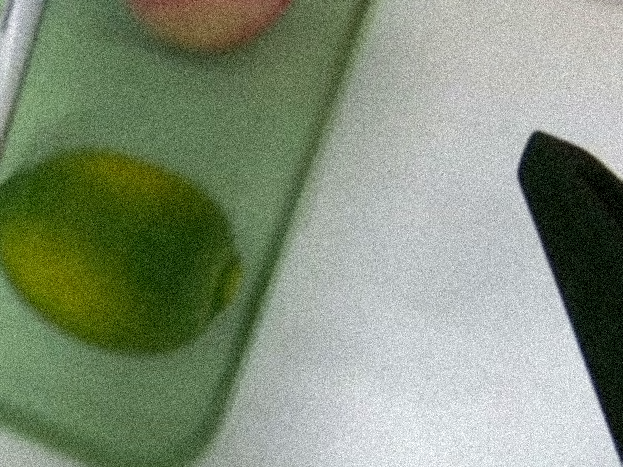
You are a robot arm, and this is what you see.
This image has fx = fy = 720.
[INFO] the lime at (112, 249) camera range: 209 mm
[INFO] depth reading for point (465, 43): 275 mm
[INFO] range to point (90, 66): 268 mm
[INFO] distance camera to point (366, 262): 274 mm
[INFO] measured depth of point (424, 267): 274 mm
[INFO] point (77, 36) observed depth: 268 mm
